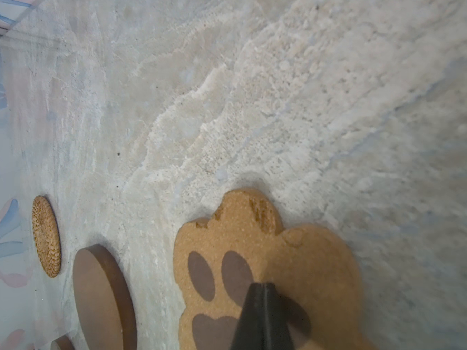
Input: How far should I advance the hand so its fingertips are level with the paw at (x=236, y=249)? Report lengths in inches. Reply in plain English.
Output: In the gripper's forward direction, the gap from the tips to the paw at (x=236, y=249) measures 0.6 inches.
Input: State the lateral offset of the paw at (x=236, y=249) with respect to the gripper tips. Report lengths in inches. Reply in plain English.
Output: The sideways correction needed to align the end effector with the paw at (x=236, y=249) is 0.4 inches to the left.
